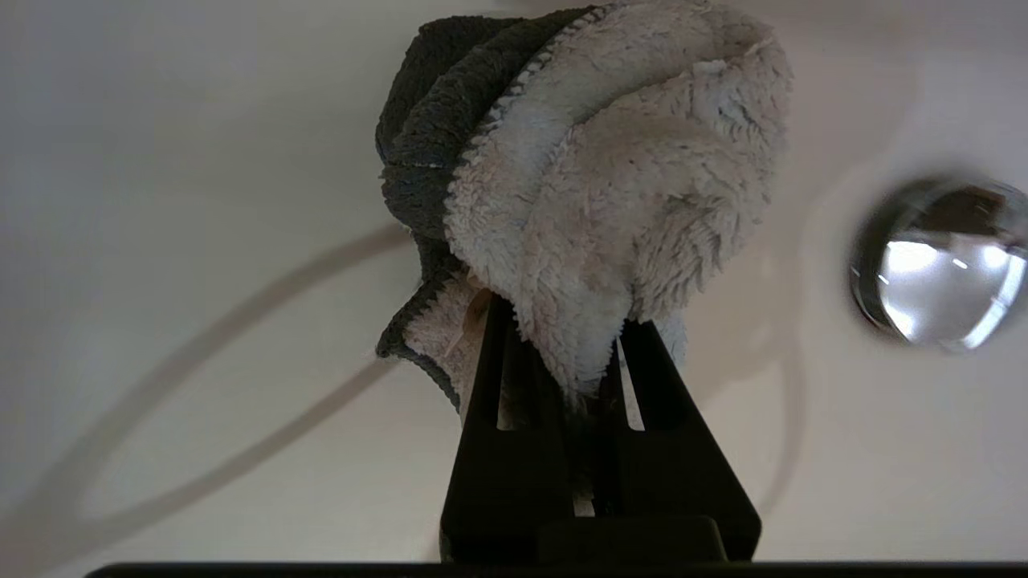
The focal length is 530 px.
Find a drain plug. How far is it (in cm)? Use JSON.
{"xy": [939, 266], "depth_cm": 20.8}
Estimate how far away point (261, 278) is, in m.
0.16
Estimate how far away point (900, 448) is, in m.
0.23
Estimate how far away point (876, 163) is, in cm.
20.5
